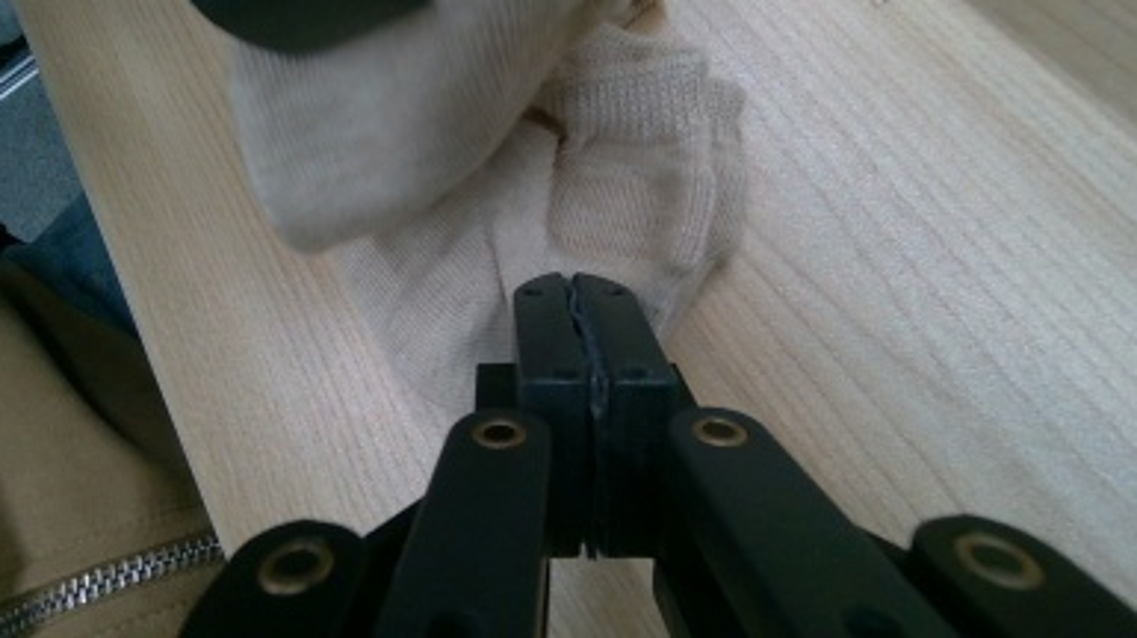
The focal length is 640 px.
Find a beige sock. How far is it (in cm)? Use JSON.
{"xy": [603, 196], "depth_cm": 10.5}
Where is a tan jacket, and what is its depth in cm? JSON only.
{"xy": [42, 488], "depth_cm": 16.4}
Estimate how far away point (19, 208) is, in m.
1.082
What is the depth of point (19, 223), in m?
1.073
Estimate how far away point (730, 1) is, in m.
0.126
